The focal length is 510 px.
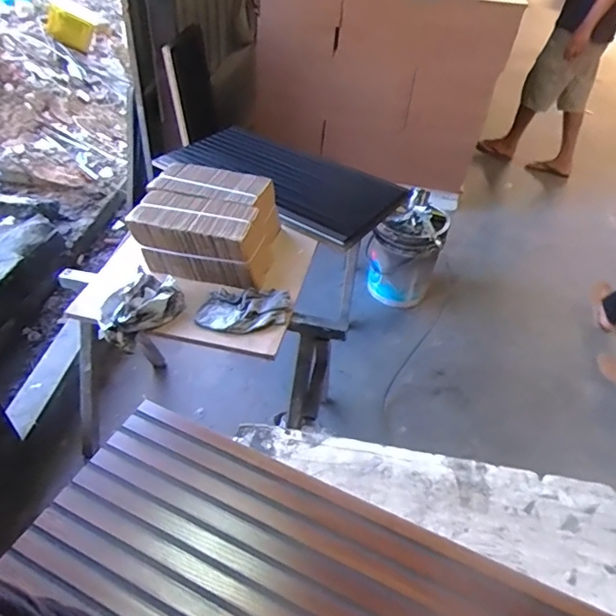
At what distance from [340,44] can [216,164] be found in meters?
1.273

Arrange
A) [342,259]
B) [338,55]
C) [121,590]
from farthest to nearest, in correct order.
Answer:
1. [338,55]
2. [342,259]
3. [121,590]

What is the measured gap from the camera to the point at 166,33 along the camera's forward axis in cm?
191.1

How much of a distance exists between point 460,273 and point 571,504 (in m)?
1.664

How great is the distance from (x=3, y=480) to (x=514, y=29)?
2653mm

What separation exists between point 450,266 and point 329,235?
89.0 cm

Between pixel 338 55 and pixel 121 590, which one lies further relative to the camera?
pixel 338 55

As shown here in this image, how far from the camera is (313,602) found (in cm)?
59.0

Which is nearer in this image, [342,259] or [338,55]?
[342,259]

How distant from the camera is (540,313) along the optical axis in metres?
2.153

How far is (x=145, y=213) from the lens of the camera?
128.2 cm

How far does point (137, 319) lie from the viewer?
1.180 metres

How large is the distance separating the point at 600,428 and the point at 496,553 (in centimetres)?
145.7

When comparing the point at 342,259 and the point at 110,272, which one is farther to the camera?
the point at 342,259

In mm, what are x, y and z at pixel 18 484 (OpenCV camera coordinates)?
(-764, 467, 1342)

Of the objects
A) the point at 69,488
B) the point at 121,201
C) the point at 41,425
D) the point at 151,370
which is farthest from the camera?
the point at 121,201

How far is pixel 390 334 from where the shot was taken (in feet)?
7.275

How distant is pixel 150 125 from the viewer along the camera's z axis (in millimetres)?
2333

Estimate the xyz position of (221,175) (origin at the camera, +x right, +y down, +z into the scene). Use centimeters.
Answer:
(-25.3, -38.7, 148.2)

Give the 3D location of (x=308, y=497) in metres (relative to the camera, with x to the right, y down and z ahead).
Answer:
(0.001, 0.247, 0.662)

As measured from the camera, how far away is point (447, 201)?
2.714 metres

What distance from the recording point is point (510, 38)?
91.16 inches

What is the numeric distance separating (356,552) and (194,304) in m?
0.789
